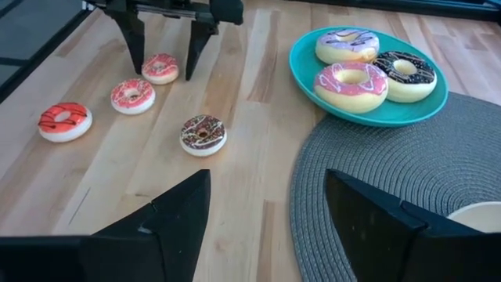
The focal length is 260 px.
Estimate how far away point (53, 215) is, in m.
0.22
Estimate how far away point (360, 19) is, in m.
0.46
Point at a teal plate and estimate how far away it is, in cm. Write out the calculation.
Pixel: (394, 114)
Edge pixels: (290, 51), (445, 103)
Size in pixels = sqrt((445 - 290)**2 + (103 - 51)**2) = 163 px
Real size ~ 19.5 cm
Distance from the camera = focal length * real size / size in pixels = 260 * 19.5 / 163 = 31.1 cm
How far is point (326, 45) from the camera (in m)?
0.34
